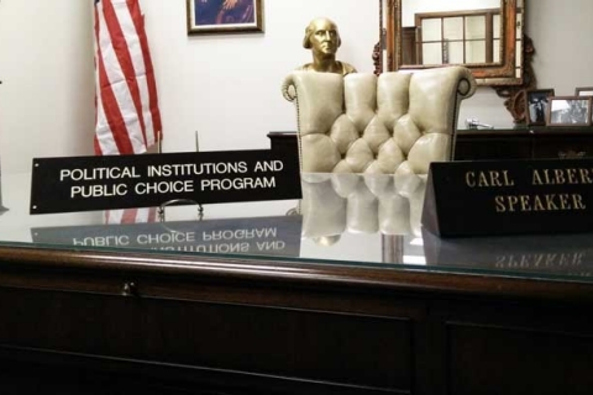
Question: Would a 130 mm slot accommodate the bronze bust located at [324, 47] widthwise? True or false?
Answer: false

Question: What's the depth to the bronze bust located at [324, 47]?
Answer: 4381 mm

